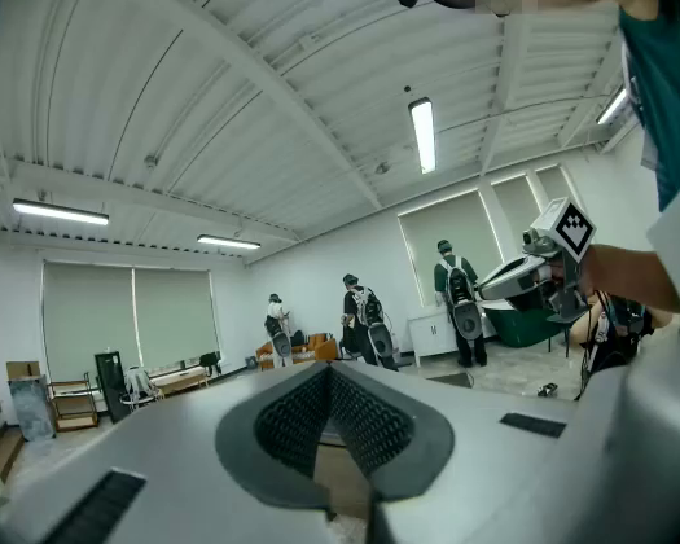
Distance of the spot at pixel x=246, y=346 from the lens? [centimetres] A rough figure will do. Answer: approx. 490 cm
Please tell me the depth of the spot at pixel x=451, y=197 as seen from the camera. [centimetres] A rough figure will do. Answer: approx. 344 cm
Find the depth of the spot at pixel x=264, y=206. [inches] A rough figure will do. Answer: approx. 119 in
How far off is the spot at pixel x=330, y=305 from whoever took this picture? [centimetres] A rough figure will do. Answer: approx. 431 cm
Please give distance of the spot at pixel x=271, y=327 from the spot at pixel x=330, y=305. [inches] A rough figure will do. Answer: approx. 53 in
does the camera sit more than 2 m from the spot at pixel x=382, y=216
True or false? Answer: true
